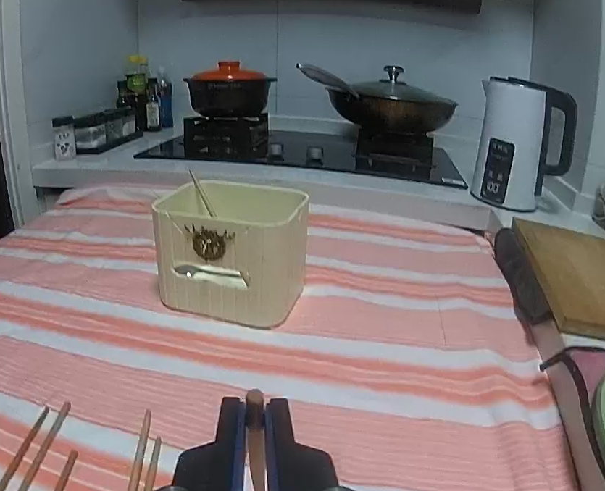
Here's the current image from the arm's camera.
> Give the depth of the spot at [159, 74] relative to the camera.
The spot at [159, 74] sits about 1.331 meters away.
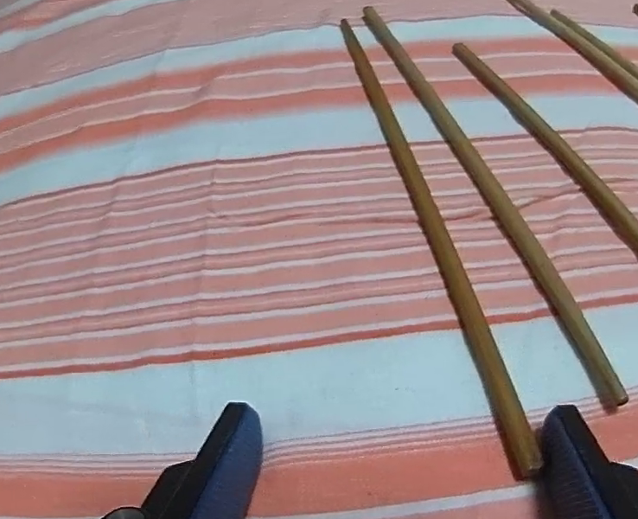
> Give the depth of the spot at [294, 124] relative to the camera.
The spot at [294, 124] sits about 0.203 meters away.
